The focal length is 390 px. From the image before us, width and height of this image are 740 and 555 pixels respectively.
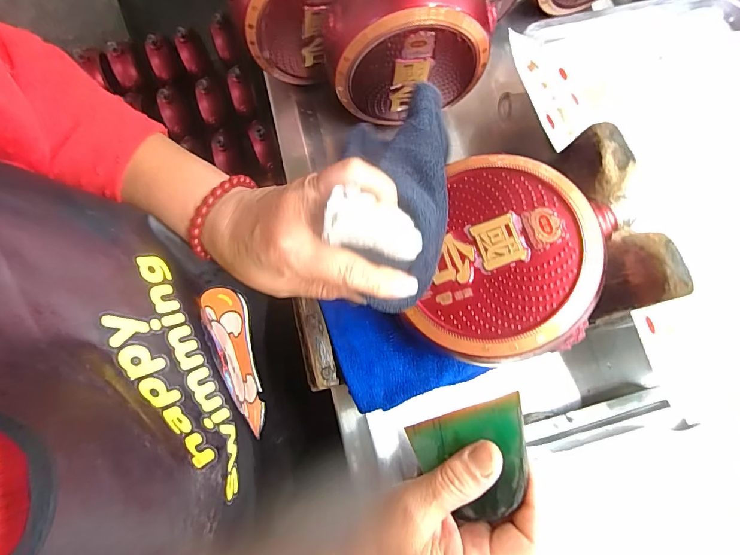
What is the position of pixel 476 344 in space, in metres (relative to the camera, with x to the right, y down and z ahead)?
(0.065, 0.042, 0.241)

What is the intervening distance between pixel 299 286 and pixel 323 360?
3.07 inches

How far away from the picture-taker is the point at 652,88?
1.310ft

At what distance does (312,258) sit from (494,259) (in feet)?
0.370

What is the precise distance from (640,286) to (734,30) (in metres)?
0.352

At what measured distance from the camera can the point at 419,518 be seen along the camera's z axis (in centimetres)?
20.8

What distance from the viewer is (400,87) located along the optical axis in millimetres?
345

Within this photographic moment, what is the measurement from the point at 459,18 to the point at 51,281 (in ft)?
1.014

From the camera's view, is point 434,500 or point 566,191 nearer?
point 434,500

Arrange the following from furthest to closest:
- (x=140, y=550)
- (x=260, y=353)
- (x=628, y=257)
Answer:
(x=260, y=353) → (x=628, y=257) → (x=140, y=550)

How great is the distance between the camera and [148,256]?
23.6cm

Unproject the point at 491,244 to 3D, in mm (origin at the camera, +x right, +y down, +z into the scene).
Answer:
(76, -21, 247)

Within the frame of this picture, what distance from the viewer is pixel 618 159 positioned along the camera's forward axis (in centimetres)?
25.3

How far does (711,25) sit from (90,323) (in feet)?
1.933

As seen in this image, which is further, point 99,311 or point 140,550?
point 99,311

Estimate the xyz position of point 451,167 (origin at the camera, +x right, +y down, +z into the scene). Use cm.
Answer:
(5.5, -7.5, 26.6)

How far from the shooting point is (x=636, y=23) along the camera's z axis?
38.2cm

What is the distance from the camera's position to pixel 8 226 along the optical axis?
0.174 meters

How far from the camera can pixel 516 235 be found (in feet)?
0.797

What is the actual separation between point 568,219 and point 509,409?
11.8 centimetres

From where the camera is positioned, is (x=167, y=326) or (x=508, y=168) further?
(x=508, y=168)

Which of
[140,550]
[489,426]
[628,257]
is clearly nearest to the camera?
[140,550]

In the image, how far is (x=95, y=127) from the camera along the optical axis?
10.57 inches
